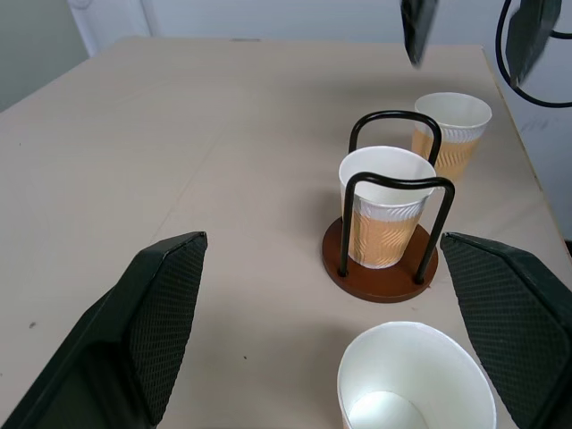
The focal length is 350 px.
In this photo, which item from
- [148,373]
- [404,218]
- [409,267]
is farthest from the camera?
[409,267]

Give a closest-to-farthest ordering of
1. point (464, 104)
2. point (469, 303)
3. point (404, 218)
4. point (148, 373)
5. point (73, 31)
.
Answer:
point (148, 373), point (469, 303), point (404, 218), point (464, 104), point (73, 31)

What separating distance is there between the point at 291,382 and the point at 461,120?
31.9 cm

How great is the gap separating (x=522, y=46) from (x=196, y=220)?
30.7 centimetres

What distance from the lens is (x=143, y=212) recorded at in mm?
390

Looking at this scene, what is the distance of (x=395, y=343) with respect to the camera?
0.201 meters

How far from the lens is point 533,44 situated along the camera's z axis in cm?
17.6

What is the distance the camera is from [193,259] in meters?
0.094

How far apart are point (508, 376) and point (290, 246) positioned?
0.891 feet

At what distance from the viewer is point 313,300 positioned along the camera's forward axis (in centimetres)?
30.1

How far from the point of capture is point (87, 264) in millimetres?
346

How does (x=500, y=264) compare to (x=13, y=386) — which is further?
(x=13, y=386)

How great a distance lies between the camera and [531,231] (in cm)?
33.4

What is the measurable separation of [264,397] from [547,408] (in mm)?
217

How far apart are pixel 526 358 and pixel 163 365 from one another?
73 mm

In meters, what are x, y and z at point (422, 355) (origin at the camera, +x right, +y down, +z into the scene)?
(0.077, 0.079, 0.198)

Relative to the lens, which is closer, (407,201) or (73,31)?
(407,201)

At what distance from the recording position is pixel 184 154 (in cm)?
46.5

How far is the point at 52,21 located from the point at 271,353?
3.196 feet

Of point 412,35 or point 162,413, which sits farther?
point 412,35

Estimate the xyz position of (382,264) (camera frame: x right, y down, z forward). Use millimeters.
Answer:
(81, 40, 297)

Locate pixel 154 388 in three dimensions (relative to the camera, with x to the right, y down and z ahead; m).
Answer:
(-0.026, 0.034, 0.069)

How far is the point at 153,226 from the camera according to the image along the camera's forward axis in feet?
1.226
